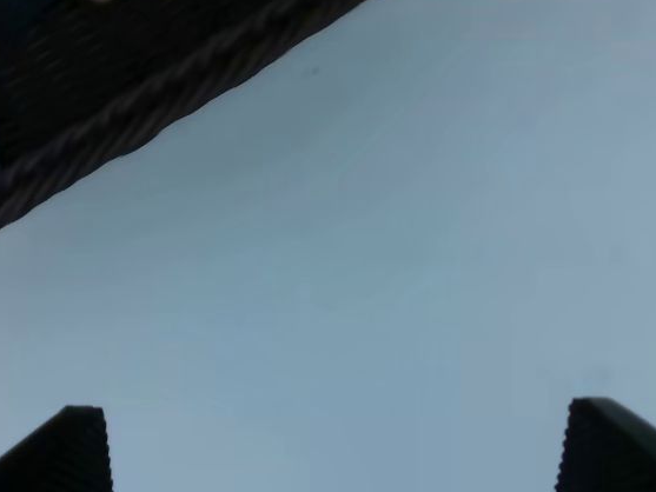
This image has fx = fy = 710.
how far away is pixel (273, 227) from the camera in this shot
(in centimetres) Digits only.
30.3
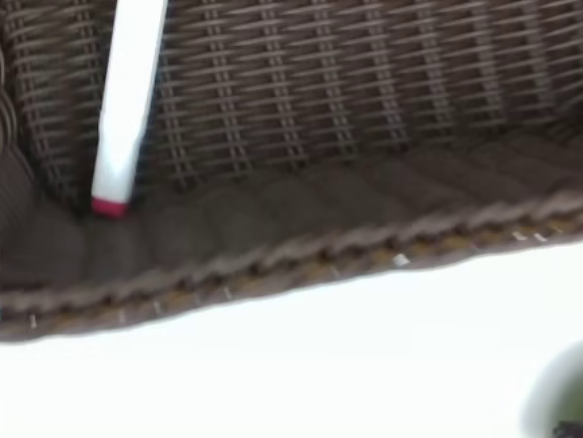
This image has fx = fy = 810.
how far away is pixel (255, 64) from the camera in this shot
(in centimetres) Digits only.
30.3
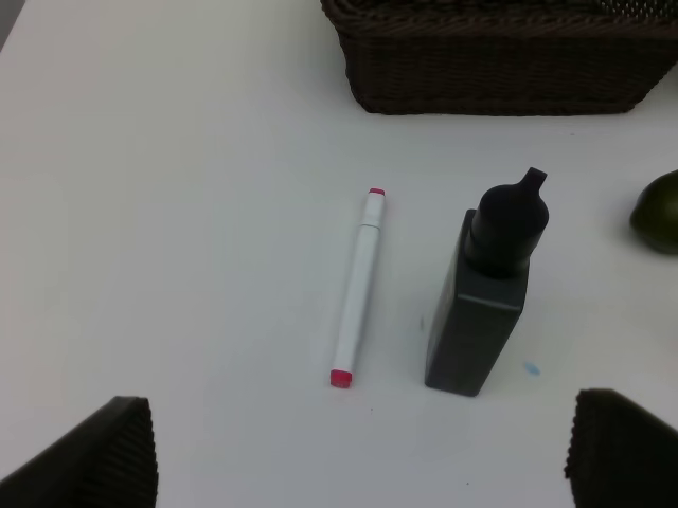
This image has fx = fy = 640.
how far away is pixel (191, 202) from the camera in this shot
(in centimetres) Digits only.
47.0
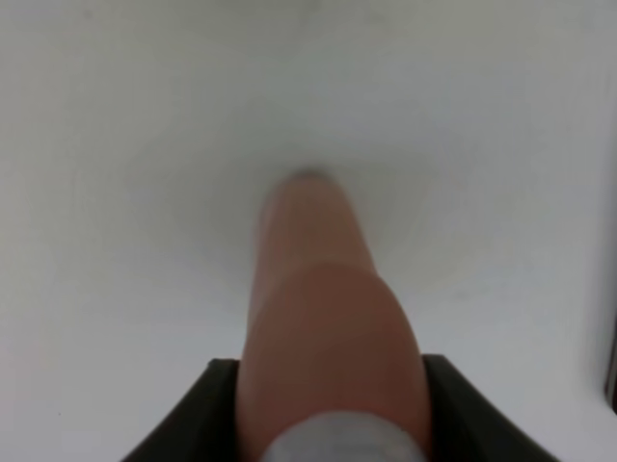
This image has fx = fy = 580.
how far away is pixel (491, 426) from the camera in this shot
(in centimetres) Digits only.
9.0
